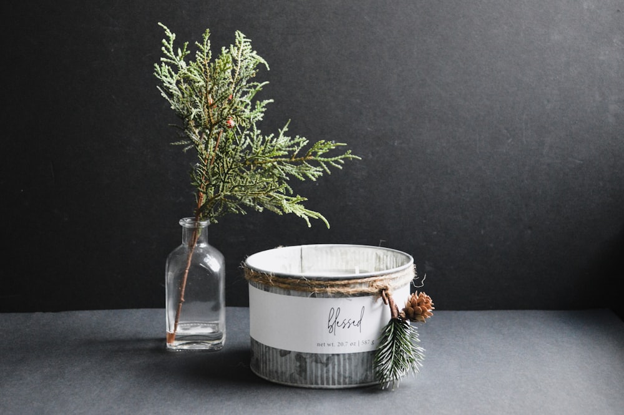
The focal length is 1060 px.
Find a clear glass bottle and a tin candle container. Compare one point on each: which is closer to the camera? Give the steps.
Clear glass bottle: at (195, 291), depth ≈ 91.3 cm
Tin candle container: at (321, 311), depth ≈ 80.8 cm
Comparison: 80.8 < 91.3
Answer: tin candle container
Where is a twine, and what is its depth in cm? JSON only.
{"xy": [336, 284], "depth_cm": 80.3}
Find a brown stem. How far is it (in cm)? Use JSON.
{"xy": [189, 257], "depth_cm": 90.6}
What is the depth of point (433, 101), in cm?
102.8
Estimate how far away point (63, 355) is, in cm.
90.8
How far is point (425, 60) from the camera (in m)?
1.022
